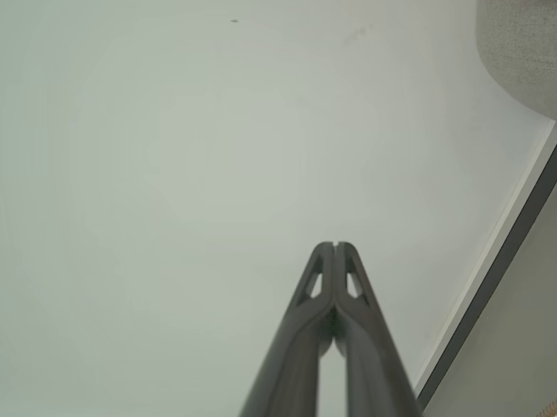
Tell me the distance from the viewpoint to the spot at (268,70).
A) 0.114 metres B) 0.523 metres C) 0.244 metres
B
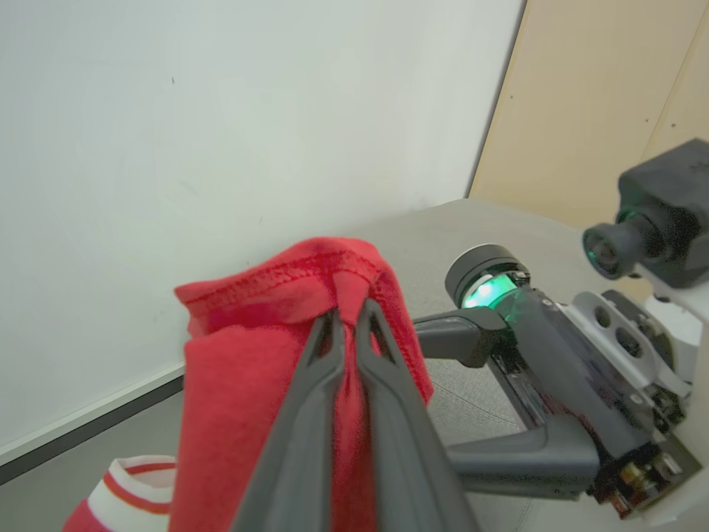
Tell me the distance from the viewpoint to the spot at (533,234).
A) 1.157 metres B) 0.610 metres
A
